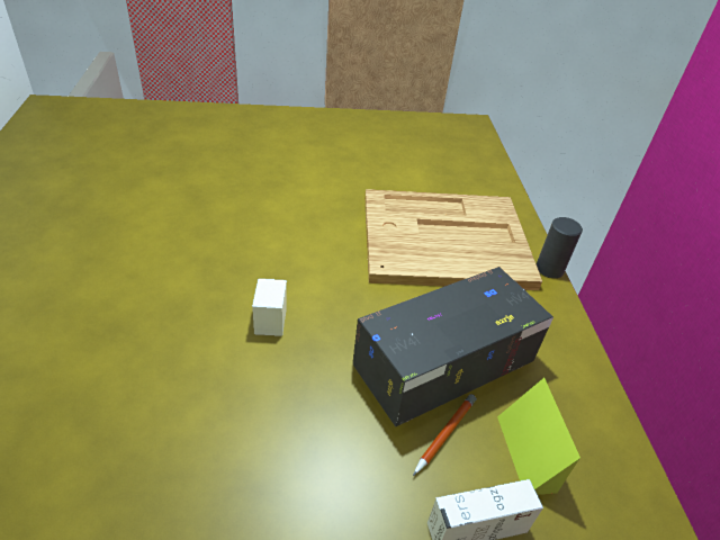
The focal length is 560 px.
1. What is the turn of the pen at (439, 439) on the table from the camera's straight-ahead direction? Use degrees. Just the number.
33
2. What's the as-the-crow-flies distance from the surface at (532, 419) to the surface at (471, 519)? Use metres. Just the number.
0.119
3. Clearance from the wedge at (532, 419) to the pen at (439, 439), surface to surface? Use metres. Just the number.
0.024
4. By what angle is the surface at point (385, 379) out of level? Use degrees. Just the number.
90
